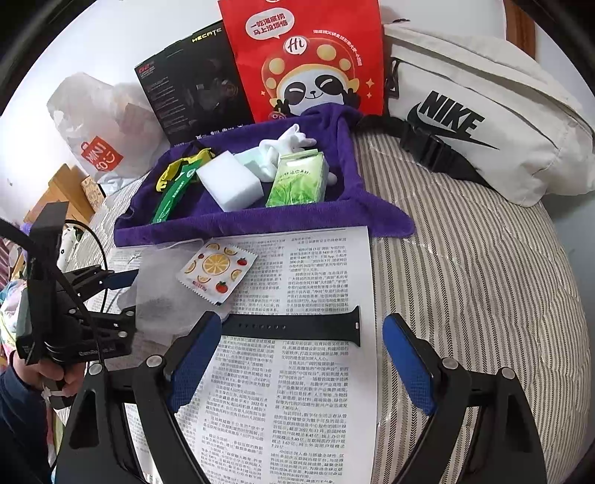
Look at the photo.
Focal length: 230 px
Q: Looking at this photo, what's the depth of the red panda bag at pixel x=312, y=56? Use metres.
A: 0.243 m
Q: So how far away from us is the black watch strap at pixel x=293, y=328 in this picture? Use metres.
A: 0.173 m
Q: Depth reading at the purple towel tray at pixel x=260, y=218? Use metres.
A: 0.208 m
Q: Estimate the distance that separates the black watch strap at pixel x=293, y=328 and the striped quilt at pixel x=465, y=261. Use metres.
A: 0.170 m
